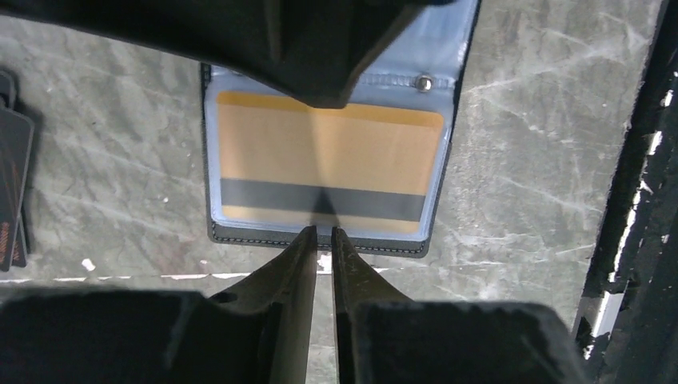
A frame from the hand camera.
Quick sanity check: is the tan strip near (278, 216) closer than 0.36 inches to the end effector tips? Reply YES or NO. NO
